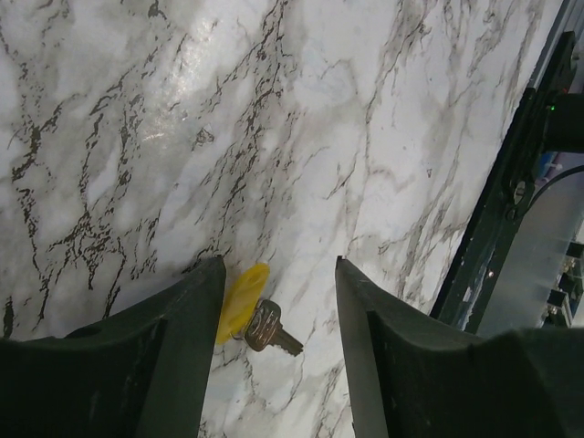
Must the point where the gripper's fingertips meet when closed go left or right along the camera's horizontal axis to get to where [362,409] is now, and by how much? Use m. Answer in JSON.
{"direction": "right", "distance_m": 0.025}

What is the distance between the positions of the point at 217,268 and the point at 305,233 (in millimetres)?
60

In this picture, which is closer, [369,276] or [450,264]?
[369,276]

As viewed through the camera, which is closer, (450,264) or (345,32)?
(345,32)

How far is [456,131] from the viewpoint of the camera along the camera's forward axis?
27.7 cm

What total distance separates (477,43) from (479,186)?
129 mm

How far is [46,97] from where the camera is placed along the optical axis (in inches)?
3.93

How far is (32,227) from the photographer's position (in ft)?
0.344

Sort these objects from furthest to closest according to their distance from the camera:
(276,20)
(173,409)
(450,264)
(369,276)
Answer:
(450,264) > (369,276) > (276,20) > (173,409)

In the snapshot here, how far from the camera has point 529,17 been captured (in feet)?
1.058

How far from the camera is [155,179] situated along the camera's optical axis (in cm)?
12.7

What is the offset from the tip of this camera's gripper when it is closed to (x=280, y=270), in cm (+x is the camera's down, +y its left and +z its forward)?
(0.5, 0.1, 3.1)

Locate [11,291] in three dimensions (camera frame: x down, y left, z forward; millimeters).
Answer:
(20, 84, 105)

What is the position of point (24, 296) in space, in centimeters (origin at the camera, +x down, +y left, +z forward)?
(2.2, 8.2, 10.8)

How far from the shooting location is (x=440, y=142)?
10.34 inches

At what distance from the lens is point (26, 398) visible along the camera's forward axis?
4.7 cm

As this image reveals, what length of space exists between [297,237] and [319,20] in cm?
10.2

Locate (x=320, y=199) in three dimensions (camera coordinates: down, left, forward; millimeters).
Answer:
(-13, -14, 188)

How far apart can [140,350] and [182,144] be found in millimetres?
80

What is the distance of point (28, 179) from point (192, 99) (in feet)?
0.190

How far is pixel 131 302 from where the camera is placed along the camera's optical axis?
0.132 m

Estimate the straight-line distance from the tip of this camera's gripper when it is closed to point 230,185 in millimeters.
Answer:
40

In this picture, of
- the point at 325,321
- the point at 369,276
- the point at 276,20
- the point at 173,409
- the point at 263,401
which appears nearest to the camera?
the point at 173,409

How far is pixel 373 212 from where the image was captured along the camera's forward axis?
22.5 centimetres

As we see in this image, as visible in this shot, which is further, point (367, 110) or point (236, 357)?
point (367, 110)

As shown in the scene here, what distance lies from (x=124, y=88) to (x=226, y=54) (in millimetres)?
41

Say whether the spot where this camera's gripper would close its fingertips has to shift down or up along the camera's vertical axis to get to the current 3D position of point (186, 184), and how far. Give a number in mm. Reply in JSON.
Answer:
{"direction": "up", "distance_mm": 33}
